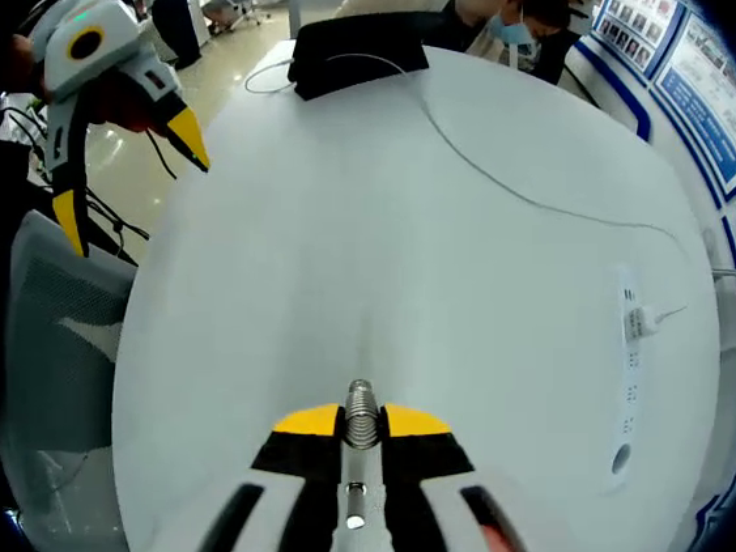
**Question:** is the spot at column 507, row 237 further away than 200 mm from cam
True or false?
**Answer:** true

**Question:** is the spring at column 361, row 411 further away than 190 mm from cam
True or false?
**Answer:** false

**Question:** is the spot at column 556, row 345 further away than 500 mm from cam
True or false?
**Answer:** false

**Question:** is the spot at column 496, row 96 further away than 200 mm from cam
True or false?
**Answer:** true

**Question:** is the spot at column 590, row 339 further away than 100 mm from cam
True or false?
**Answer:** true

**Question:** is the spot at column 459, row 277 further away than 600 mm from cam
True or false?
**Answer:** false

